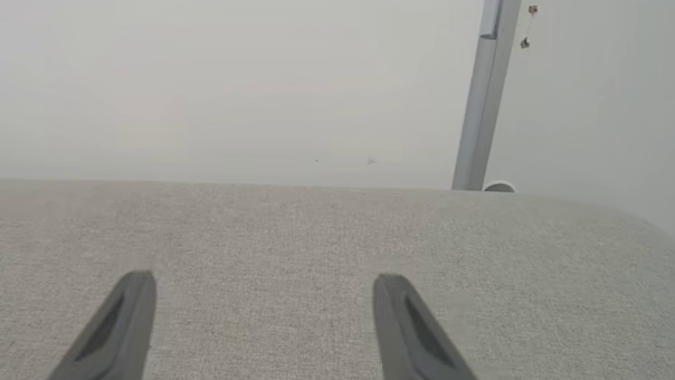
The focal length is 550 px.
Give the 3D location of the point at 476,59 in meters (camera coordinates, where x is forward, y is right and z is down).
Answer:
(0.641, 0.151, -0.143)

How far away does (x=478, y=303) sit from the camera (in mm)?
365

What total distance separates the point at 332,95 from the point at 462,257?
288 mm

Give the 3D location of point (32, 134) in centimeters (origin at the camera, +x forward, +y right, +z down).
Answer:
(62.2, -36.6, -6.6)

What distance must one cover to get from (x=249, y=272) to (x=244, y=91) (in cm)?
30.9

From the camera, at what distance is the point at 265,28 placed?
591mm

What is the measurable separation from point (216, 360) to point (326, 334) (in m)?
0.066

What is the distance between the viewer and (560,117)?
761mm

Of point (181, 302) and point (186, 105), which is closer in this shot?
point (181, 302)

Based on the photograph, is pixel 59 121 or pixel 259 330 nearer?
pixel 259 330

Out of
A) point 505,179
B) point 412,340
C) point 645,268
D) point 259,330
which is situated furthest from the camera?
point 505,179

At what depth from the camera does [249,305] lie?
338 millimetres

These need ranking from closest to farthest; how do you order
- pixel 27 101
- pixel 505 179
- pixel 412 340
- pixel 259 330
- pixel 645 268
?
pixel 412 340, pixel 259 330, pixel 645 268, pixel 27 101, pixel 505 179

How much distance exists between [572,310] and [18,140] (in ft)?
1.984

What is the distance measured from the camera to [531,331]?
13.73 inches

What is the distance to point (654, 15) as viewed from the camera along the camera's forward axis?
70.8 cm

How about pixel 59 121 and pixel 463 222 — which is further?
pixel 59 121

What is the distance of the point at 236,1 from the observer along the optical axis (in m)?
0.576

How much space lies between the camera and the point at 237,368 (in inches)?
11.65

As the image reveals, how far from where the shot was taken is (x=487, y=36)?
66.4 centimetres

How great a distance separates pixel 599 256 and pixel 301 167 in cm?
34.1

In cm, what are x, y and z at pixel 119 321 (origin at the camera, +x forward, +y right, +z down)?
(8.8, -3.6, 2.2)

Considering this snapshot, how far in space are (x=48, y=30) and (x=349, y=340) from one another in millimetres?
484
